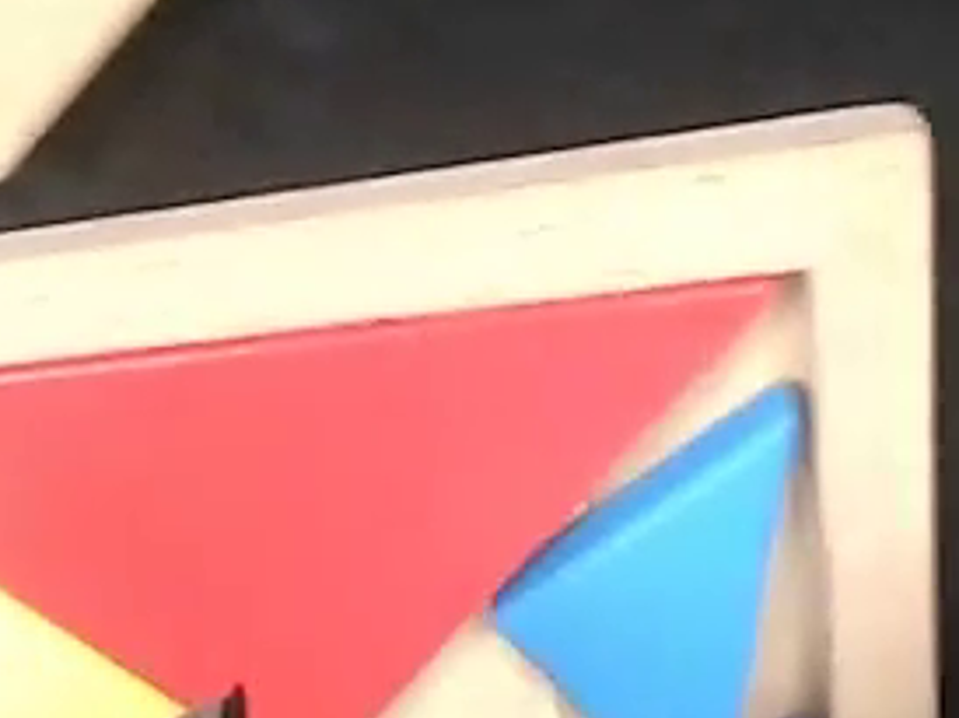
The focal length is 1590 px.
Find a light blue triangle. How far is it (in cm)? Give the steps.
Location: (638, 607)
Endpoints: (528, 563), (758, 610)
Span in the image = √((758 − 528)² + (610 − 563)²) = 235 px
True span ≈ 2.2 cm
Distance = focal length × true span ÷ span in the image = 1590 × 2.2 ÷ 235 = 14.9 cm
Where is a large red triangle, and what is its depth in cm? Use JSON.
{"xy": [281, 513], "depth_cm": 15.0}
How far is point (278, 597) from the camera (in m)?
0.154
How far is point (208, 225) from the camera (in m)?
0.138
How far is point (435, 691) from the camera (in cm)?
16.1
